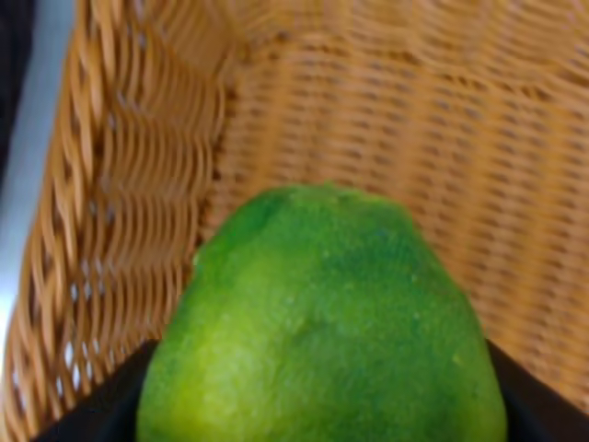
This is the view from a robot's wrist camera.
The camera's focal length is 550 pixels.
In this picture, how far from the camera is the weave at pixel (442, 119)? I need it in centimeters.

The weave at pixel (442, 119) sits about 20.1 cm away.

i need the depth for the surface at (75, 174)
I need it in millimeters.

Somewhere near 146 mm.

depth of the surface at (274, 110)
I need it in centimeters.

Close to 20.4 cm.

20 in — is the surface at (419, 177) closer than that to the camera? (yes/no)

Yes

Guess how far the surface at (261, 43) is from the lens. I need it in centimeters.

Maybe 20.2 cm.

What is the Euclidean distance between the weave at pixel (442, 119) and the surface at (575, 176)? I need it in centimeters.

5.2 cm or so.

